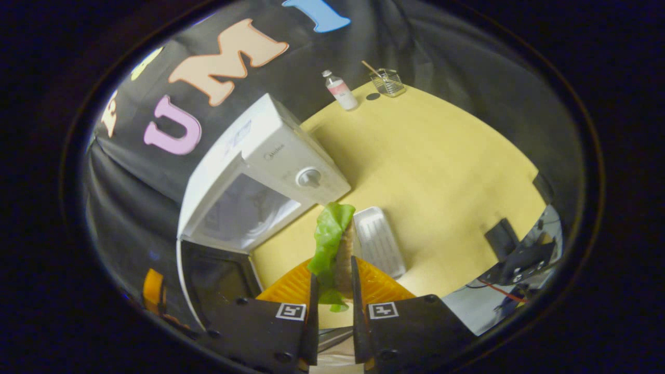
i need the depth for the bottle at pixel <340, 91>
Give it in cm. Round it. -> Depth: 46 cm.
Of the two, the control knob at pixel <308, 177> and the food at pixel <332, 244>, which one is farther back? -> The control knob is more distant.
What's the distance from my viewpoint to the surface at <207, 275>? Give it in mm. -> It's 273 mm away.
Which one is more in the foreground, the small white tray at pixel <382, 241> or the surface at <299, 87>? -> The small white tray at pixel <382, 241>, I think.
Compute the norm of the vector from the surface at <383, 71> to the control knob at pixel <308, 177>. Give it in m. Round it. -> Straight line: 0.52 m.
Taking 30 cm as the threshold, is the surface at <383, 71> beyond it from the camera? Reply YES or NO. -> YES
